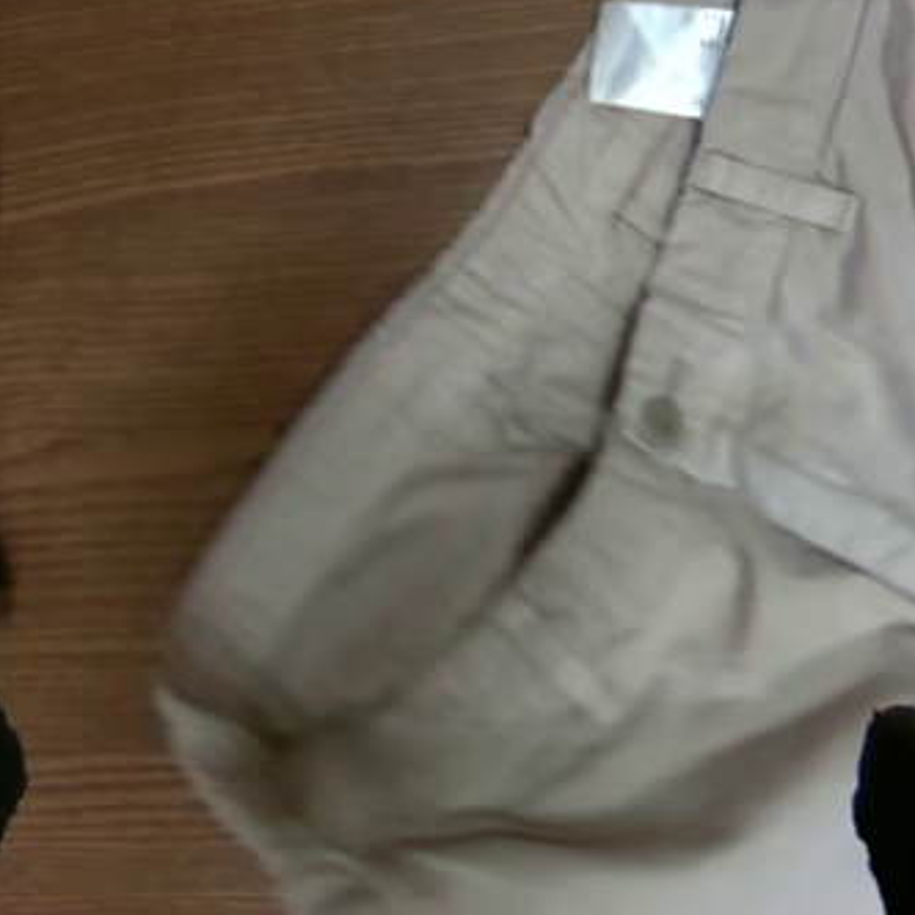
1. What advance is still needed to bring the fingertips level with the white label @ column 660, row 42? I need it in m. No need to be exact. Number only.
0.26
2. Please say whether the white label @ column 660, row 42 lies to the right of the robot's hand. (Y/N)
Y.
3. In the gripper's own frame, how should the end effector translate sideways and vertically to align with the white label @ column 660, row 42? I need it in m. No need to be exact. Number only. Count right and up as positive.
(0.08, 0.05)
